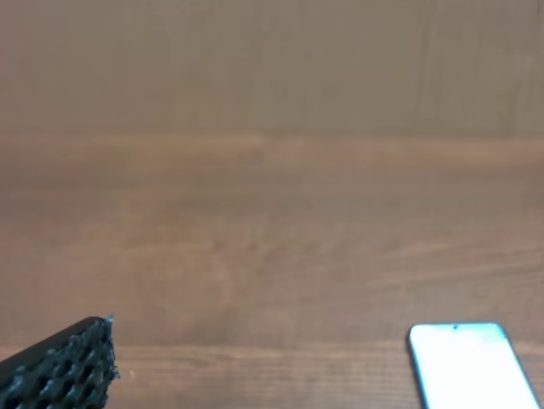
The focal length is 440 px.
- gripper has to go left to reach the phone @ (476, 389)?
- No.
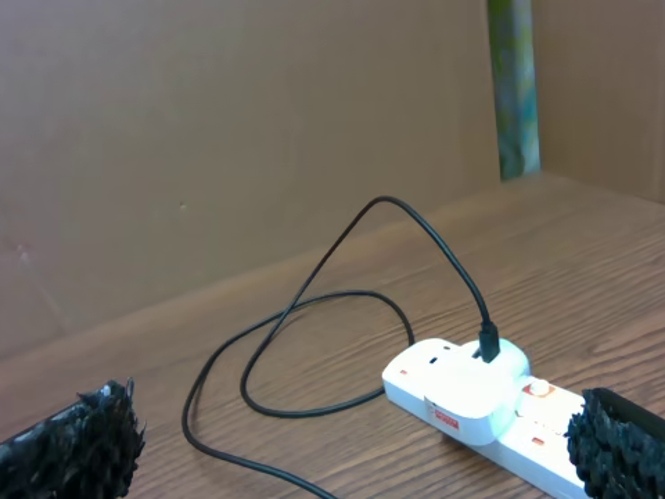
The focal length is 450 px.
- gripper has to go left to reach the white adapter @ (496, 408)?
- No.
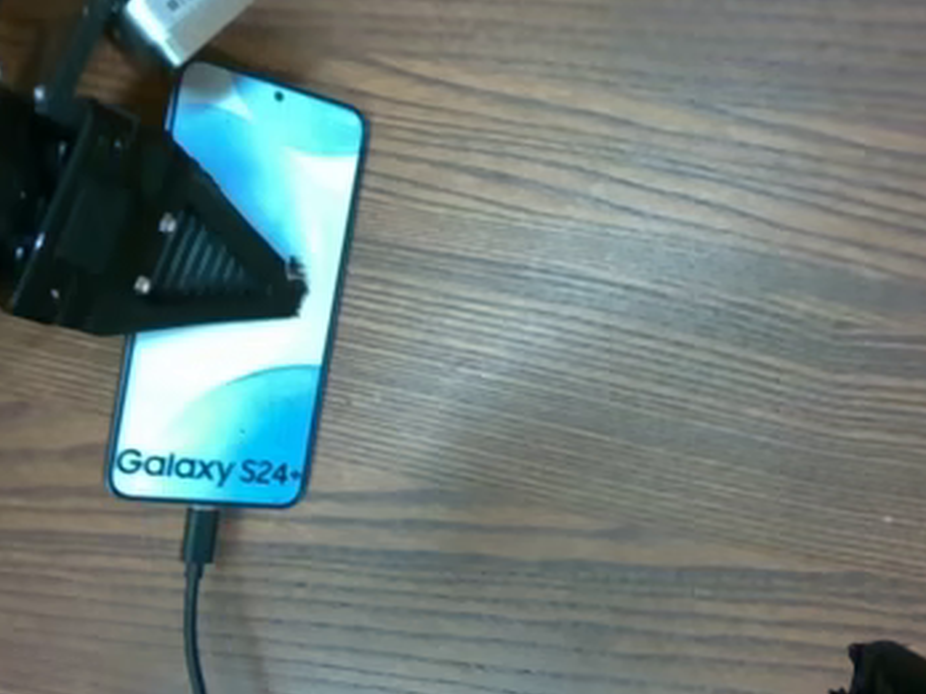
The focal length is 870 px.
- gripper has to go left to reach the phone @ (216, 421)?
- Yes.
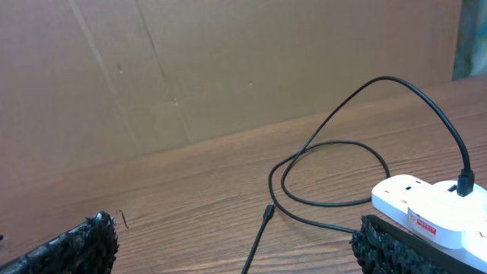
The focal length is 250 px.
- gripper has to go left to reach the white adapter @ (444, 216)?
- No.
